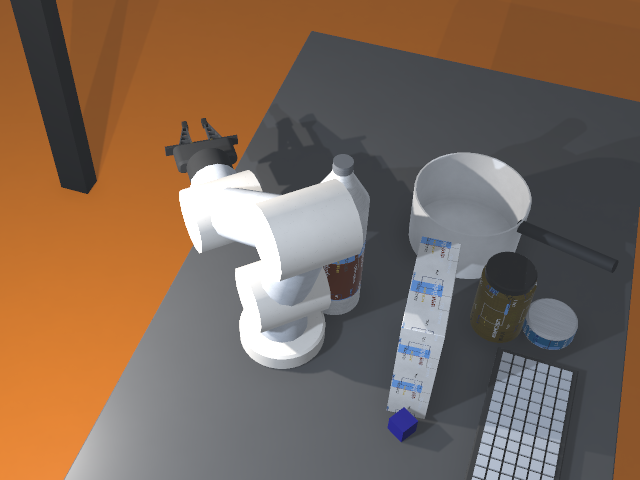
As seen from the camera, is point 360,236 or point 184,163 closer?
point 360,236

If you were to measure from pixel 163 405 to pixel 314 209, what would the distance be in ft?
1.46

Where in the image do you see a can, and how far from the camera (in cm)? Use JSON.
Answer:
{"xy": [550, 324], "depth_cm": 139.5}

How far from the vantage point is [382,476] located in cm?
125.0

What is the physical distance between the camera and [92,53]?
2892 millimetres

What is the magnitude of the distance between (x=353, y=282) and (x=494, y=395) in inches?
11.05

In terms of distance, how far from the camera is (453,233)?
141.6cm

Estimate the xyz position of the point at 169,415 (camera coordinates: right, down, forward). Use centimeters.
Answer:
(-22.7, 26.5, 130.3)

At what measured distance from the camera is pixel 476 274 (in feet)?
4.88

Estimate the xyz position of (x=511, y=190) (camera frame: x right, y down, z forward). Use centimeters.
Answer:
(34.2, -8.8, 153.9)

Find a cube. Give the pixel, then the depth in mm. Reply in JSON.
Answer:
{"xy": [402, 424], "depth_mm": 1272}

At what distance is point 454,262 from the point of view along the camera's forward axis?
4.044ft

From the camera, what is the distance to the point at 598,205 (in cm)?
162.4

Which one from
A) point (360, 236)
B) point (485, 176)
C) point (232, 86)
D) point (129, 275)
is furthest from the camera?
point (232, 86)

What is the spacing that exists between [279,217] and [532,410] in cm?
53.3

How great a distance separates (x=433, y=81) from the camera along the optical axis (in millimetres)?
1852

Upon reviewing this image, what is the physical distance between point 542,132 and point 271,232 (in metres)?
0.90

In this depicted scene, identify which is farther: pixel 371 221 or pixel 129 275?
pixel 129 275

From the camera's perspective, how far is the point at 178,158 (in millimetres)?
1443
